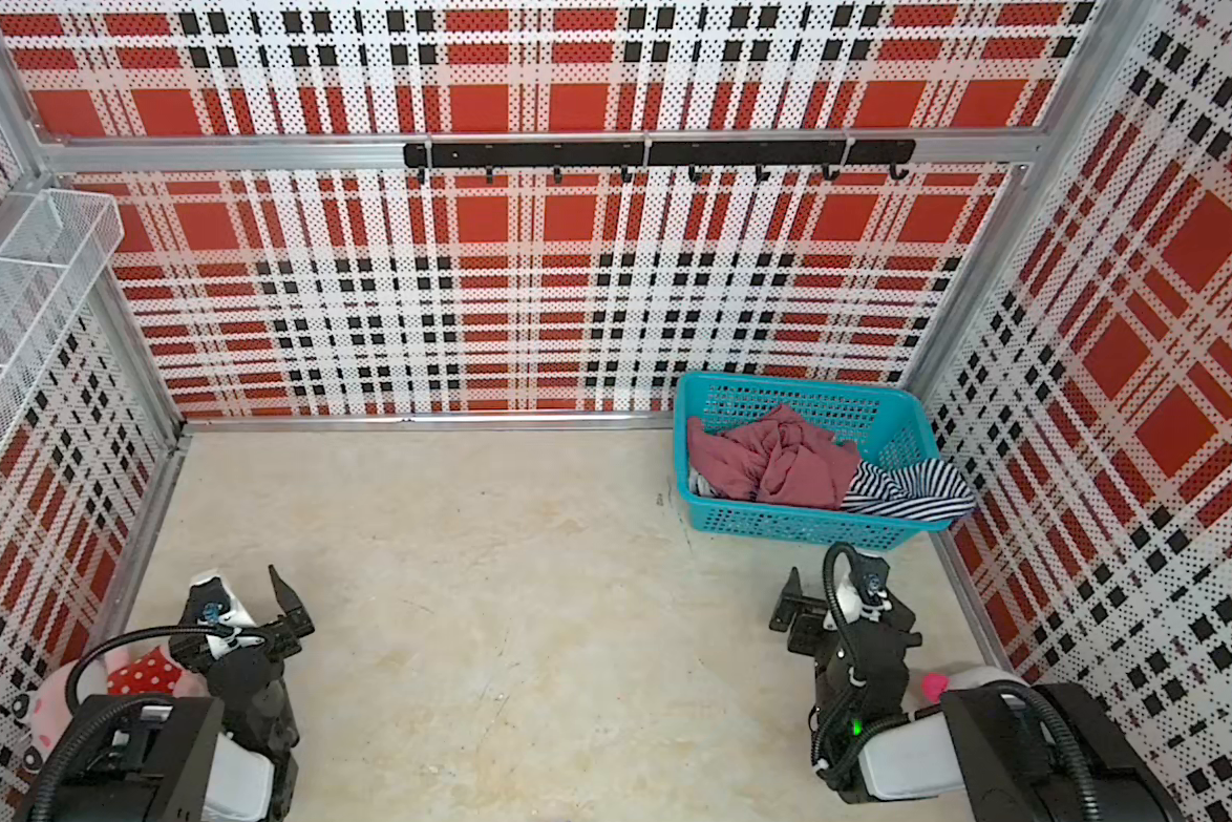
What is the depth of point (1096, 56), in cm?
82.4
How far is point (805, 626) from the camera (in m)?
0.843
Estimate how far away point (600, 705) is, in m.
0.938
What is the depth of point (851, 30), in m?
0.831
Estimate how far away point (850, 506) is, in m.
1.073
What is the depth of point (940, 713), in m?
0.539
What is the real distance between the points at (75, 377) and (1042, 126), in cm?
124.0
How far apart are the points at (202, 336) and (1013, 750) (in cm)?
109.7
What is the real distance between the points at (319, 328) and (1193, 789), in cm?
116.1
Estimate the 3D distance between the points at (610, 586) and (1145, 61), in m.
0.817
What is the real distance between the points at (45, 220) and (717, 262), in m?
0.853
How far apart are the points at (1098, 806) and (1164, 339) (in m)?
0.560
